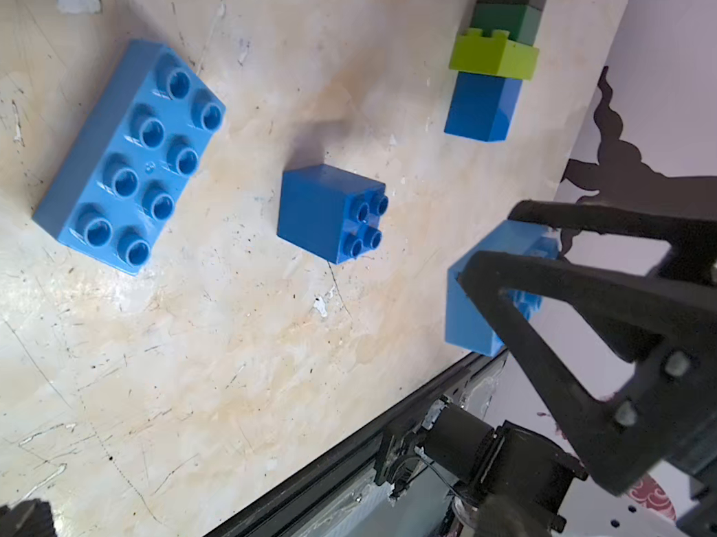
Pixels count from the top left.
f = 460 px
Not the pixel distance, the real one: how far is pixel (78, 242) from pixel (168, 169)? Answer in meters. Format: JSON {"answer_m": 0.036}
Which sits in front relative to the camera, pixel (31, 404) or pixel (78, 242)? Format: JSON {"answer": "pixel (78, 242)"}
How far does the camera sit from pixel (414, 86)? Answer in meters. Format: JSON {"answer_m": 0.291}
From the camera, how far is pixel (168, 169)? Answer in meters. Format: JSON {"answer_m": 0.141}
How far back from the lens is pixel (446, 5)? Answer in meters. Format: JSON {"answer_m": 0.288}
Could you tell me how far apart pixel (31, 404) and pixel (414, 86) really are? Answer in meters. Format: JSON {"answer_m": 0.255}
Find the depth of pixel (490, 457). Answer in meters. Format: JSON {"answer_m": 0.502}
